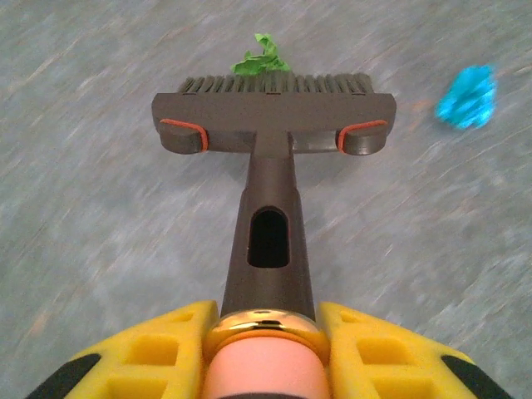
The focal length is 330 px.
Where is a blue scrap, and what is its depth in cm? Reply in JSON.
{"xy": [468, 96], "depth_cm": 23.2}
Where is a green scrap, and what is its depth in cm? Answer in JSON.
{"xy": [262, 58], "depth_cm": 25.8}
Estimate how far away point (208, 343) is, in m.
0.07
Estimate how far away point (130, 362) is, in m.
0.07
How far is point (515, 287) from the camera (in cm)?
23.7
